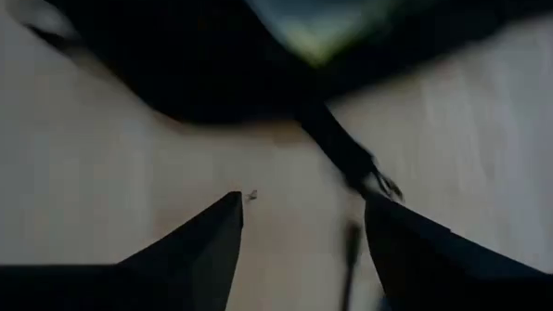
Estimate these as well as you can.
Query: Need depth of the point at (13, 175) from the camera. Measure in cm.
Result: around 19.2cm
Query: What distance is the point at (87, 45) from the camera at, in cm?
Result: around 21.1cm
Query: Checking: how far is the point at (478, 19) from my camera right now, in cm?
Result: around 27.1cm
Query: distance camera the point at (137, 122)
Measure in cm.
Result: around 21.0cm
Query: Along the viewing direction, how far away is the point at (130, 235), in cm?
Result: around 19.8cm
Query: From where this photo was taken, how far away is the point at (218, 123), in cm?
Result: around 21.9cm
Query: Estimate how far from the lens the point at (8, 25) is. Measure in cm.
Result: around 20.5cm
